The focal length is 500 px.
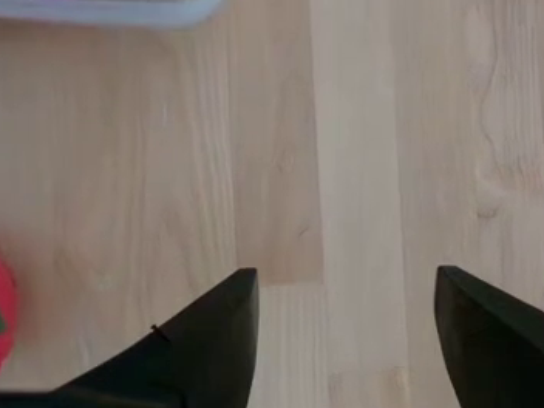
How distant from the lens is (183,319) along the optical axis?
80 mm

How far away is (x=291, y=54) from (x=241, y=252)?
0.370 feet

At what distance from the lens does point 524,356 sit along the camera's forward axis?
0.068m

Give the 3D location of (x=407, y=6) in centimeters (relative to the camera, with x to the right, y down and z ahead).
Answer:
(7.9, -11.5, 28.6)

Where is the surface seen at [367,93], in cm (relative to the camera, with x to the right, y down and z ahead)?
(5.4, -6.3, 28.2)

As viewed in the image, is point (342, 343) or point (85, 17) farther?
point (342, 343)

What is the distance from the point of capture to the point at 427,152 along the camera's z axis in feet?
0.935

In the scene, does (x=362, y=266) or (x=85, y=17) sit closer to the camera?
(x=85, y=17)

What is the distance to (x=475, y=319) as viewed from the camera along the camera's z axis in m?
0.082

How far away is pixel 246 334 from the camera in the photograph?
0.089m

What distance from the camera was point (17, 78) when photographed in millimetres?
262

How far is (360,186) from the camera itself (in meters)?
0.280

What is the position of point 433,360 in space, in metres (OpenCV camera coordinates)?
(0.092, 0.090, 0.281)

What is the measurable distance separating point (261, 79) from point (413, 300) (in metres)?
0.151

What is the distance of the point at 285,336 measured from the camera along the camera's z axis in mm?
273

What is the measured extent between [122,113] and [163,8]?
0.189 ft

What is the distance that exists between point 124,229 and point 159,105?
0.068 meters

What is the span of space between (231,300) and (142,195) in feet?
0.628

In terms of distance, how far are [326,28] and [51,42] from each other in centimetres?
14.7

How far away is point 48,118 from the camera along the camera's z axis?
26.3 cm

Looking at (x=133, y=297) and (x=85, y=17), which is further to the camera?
(x=133, y=297)
